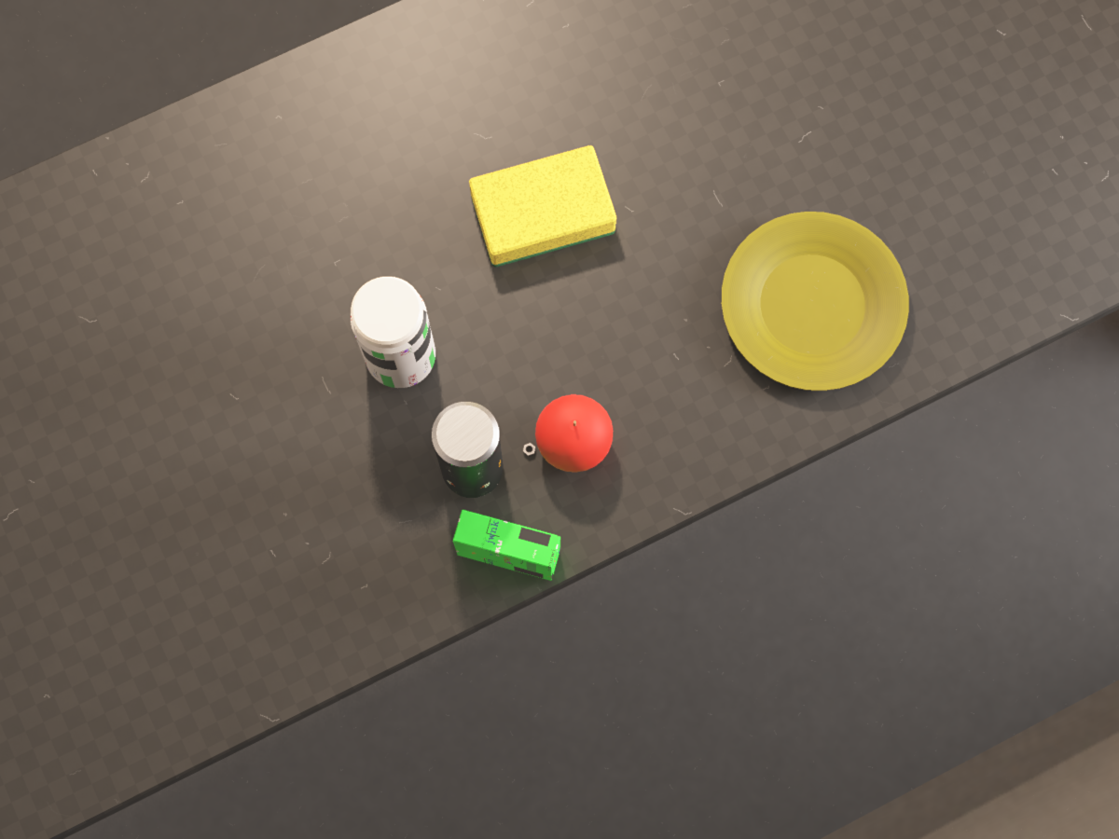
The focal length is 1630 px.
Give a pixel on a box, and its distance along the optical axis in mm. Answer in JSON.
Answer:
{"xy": [506, 544], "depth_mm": 1323}

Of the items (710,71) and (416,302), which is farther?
(710,71)

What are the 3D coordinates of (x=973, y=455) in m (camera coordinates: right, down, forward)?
(0.604, 0.052, 2.386)

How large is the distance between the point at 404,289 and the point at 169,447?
270 millimetres

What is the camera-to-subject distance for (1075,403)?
2.406 meters

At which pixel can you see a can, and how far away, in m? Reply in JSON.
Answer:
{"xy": [468, 448], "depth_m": 1.281}

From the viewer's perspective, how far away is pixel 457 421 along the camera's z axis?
1.286 meters

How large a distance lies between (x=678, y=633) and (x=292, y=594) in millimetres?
1026

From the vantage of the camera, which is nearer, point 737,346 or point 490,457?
point 490,457

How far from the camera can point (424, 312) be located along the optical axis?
4.356 ft

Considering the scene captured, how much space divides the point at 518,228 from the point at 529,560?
0.301 m

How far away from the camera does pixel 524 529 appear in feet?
4.352

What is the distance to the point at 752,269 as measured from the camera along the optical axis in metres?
1.448

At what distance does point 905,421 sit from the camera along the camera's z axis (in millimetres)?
2397

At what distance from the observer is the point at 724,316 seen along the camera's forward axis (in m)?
1.431

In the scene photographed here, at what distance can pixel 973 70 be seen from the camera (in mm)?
1508

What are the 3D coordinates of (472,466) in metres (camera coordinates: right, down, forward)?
(-0.068, 0.037, 1.283)

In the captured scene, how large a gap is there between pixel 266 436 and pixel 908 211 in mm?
607

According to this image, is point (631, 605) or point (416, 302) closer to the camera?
point (416, 302)
